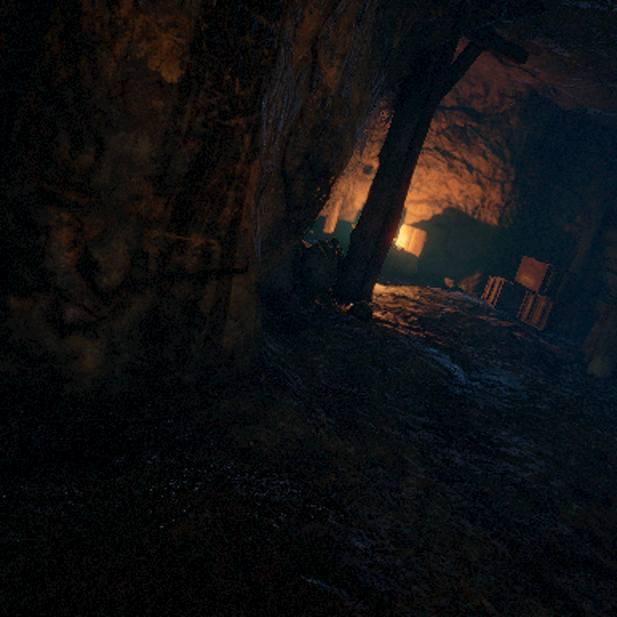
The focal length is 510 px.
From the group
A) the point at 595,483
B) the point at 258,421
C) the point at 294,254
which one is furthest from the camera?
the point at 294,254

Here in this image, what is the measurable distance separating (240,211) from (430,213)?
914cm

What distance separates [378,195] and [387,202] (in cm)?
18

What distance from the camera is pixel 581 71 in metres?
7.41

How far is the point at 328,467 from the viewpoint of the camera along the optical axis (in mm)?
3160

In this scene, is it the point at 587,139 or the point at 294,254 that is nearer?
the point at 294,254

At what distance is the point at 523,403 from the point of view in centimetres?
526

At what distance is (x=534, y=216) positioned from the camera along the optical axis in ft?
36.2

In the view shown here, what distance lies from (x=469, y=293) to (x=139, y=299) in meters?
9.21

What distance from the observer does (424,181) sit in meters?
11.6

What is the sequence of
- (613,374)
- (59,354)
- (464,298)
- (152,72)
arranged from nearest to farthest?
(152,72) < (59,354) < (613,374) < (464,298)

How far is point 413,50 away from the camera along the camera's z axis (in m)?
6.09

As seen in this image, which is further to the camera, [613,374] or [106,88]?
[613,374]

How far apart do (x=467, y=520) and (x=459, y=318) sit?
549 cm

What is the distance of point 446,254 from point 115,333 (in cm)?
960

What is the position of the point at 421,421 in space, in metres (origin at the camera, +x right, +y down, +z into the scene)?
(0.98, 0.95, 4.42)

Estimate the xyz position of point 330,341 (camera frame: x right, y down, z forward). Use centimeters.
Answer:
(24, 32, 532)

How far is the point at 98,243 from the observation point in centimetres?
296

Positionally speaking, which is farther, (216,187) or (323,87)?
(323,87)

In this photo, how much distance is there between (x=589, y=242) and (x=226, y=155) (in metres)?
9.88

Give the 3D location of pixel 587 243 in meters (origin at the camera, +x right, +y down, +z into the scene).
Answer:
(6.08, -1.41, 10.52)

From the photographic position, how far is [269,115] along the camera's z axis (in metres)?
3.40

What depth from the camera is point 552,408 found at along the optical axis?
5.28 m
